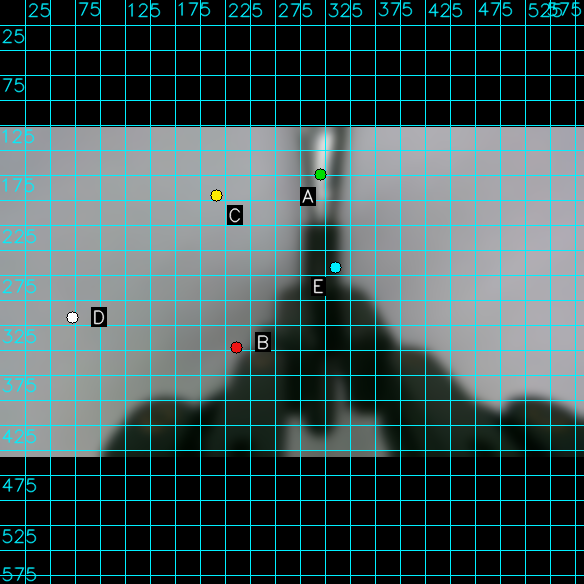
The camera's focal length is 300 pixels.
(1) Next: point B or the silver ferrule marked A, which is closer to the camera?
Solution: The silver ferrule marked A.
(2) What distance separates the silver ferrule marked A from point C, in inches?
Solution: 1.6 inches.
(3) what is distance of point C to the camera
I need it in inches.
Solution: 4.0 inches.
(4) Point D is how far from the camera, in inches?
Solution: 3.9 inches.
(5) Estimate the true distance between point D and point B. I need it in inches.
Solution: 2.2 inches.
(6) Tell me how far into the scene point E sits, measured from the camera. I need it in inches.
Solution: 3.3 inches.
